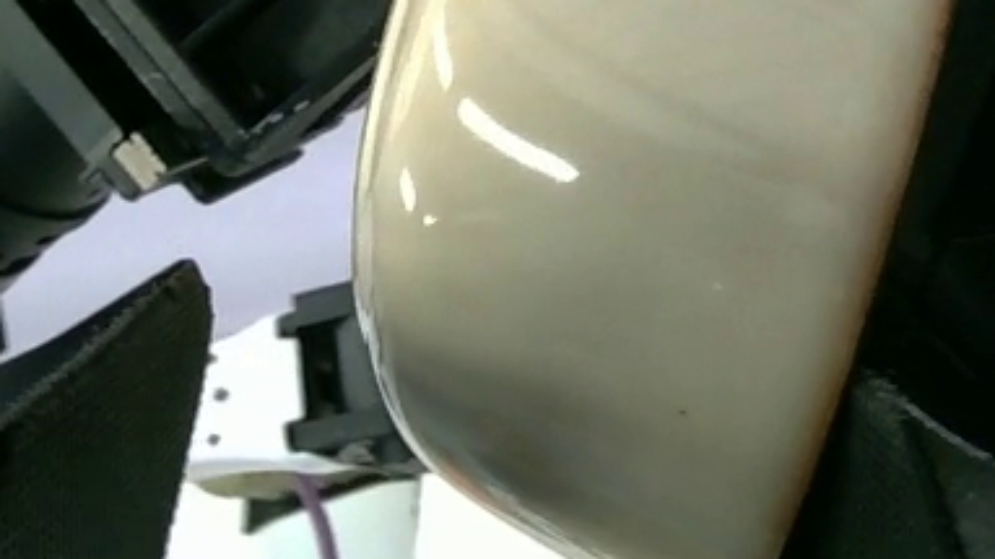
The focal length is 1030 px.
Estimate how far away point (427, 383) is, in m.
0.12
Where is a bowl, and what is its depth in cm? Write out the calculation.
Location: (663, 42)
Edge pixels: (387, 26), (906, 177)
Size in the image = √((906 - 387)² + (177 - 26)²) = 541 px
True size ≈ 5.8 cm
Distance from the camera = focal length × true size / size in the image = 1030 × 5.8 / 541 = 11.0 cm
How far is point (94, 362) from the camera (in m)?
0.11
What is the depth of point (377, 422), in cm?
40.4
